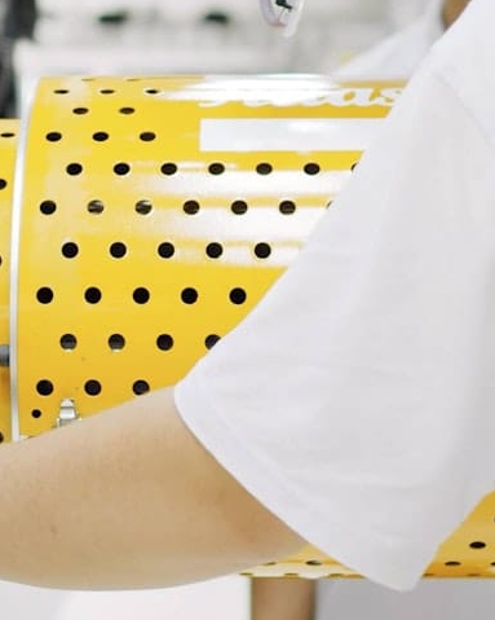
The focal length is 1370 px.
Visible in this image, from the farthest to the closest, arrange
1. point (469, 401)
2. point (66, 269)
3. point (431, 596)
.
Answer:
point (431, 596) > point (66, 269) > point (469, 401)

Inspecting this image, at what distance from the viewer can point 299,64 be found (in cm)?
965

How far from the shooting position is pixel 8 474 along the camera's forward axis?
78cm

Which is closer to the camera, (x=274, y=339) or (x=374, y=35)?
(x=274, y=339)

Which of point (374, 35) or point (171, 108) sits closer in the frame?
point (171, 108)

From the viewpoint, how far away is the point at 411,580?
705mm

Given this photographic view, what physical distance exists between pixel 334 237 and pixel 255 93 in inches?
15.6

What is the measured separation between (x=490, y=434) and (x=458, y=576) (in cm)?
41

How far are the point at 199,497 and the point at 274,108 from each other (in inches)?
16.1

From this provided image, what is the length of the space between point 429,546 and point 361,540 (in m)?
0.04

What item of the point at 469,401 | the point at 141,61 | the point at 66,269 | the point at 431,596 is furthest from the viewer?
the point at 141,61

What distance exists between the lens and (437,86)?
0.65m

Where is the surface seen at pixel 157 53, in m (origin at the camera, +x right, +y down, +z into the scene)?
(-0.55, -1.56, 8.31)

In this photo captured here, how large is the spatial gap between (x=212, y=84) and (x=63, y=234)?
7.3 inches

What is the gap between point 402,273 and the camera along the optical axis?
2.16ft

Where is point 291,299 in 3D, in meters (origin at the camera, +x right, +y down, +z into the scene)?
(0.02, -0.01, 0.68)

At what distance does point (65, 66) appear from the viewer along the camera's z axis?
8310 millimetres

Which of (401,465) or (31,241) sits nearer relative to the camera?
(401,465)

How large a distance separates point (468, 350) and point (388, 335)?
38mm

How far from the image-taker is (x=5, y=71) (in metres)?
3.26

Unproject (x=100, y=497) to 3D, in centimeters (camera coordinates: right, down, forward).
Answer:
(-8, 10, 74)

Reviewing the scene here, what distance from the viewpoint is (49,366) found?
3.20 ft

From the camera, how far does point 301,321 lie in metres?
0.68
